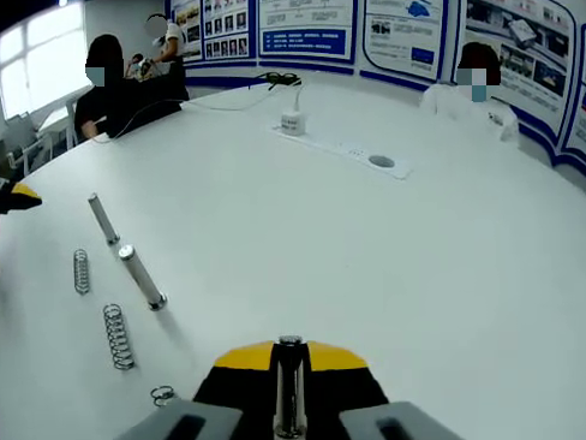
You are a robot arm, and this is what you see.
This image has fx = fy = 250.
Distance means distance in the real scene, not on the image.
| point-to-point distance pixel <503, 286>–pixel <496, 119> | 1029 millimetres |
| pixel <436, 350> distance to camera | 139 millimetres |
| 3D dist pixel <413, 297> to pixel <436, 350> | 48 millimetres |
